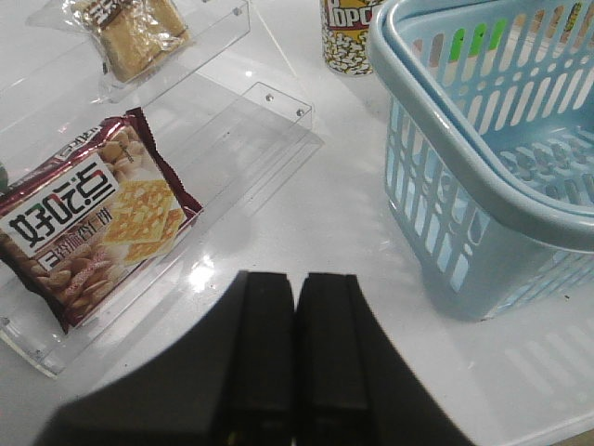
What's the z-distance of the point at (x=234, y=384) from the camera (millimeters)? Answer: 75 mm
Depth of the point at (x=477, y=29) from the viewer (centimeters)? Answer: 37.8 cm
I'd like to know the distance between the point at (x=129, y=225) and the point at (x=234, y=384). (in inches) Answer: 12.6 in
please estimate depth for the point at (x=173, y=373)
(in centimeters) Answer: 7.3 cm
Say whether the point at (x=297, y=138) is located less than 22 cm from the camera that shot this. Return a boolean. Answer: false
